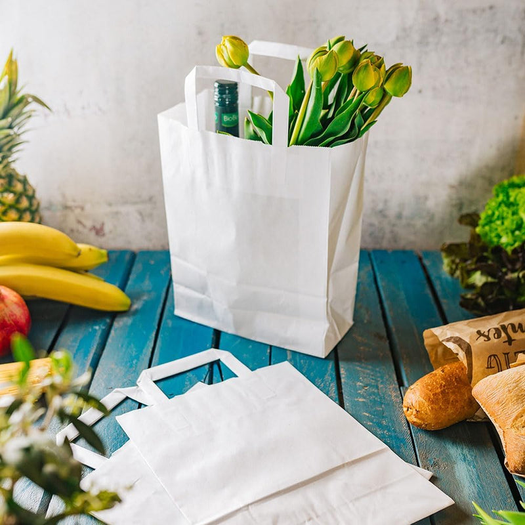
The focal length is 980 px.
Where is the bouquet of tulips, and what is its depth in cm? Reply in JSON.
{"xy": [326, 92], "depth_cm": 119.3}
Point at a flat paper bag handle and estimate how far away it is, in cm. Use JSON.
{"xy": [185, 367], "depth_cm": 122.9}
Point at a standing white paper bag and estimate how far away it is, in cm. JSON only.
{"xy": [260, 224], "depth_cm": 121.2}
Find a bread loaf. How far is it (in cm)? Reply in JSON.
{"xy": [440, 398], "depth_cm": 111.6}
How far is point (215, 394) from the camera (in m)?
1.16
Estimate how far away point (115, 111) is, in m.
1.47
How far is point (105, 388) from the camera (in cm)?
119.4
